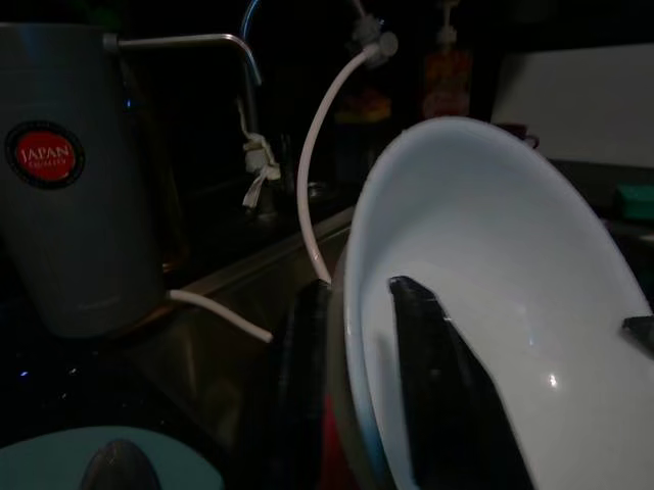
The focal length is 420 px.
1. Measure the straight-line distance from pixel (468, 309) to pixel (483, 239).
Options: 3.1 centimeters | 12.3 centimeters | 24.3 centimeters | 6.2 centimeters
3.1 centimeters
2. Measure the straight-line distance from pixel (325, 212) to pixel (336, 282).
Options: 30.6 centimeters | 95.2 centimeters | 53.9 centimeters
53.9 centimeters
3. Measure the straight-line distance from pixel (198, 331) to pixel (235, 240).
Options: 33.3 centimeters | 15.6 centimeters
15.6 centimeters
